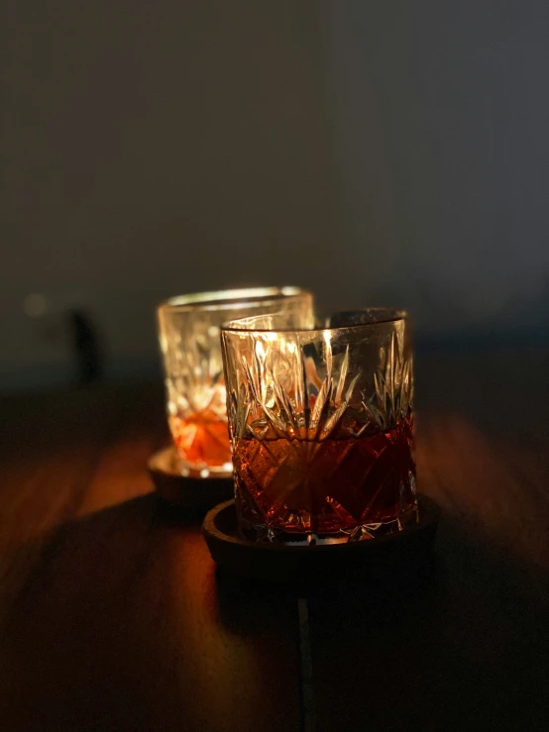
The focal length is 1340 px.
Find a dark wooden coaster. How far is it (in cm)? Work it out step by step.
Location: (321, 557)
Opposite edges: (210, 551), (430, 551)
Apparent size = 430 - 210 = 220 px
Actual size ≈ 9.2 cm
Distance = focal length × actual size / apparent size = 1340 × 9.2 / 220 = 56.0 cm
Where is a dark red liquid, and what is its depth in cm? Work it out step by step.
Location: (326, 480)
Opposite edges: (237, 488), (413, 474)
Apparent size = √((413 - 237)² + (488 - 474)²) = 177 px
Actual size ≈ 7.6 cm
Distance = focal length × actual size / apparent size = 1340 × 7.6 / 177 = 57.5 cm
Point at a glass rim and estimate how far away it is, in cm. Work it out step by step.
Location: (318, 329)
Opposite edges: (221, 329), (407, 317)
Apparent size = √((407 - 221)² + (329 - 317)²) = 186 px
Actual size ≈ 8.5 cm
Distance = focal length × actual size / apparent size = 1340 × 8.5 / 186 = 61.2 cm
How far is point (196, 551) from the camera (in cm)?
61.6
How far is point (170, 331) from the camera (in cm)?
75.5
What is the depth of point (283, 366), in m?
0.580
